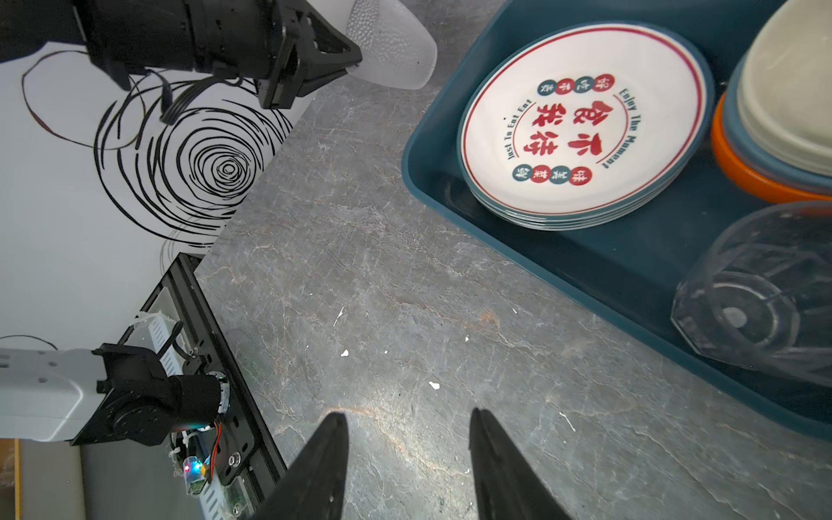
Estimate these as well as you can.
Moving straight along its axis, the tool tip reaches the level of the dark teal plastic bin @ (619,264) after 15.6 centimetres.
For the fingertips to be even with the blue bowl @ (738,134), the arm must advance 12.9 centimetres.
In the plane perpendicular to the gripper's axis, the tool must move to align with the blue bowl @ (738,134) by 20.8 centimetres to the right and 7.1 centimetres up.
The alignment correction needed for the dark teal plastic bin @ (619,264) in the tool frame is 18.6 centimetres to the right and 2.9 centimetres down.
